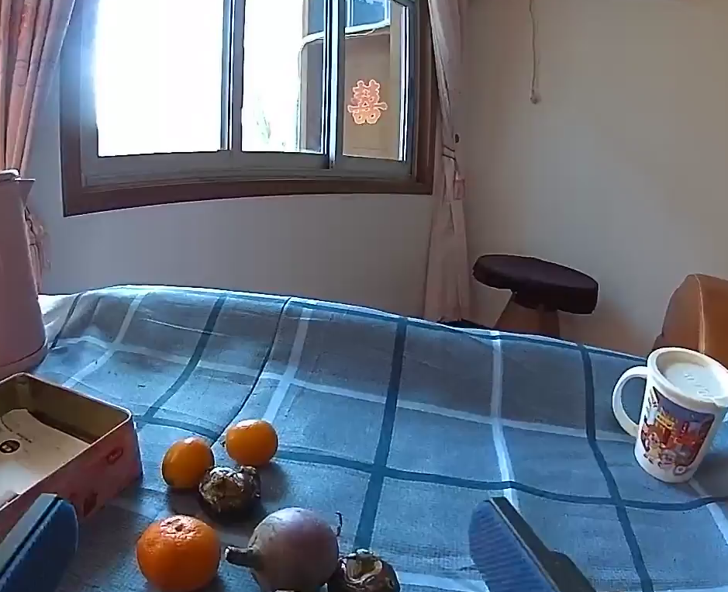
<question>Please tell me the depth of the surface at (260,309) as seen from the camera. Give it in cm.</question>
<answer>About 52.2 cm.</answer>
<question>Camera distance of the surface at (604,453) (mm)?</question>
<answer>Roughly 399 mm.</answer>
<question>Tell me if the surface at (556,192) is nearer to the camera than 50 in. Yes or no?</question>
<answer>no</answer>
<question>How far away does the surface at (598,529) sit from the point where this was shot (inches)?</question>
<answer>About 11.7 in.</answer>
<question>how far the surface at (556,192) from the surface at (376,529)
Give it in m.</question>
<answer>Just about 2.413 m.</answer>
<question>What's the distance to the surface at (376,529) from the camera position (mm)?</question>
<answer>About 287 mm.</answer>
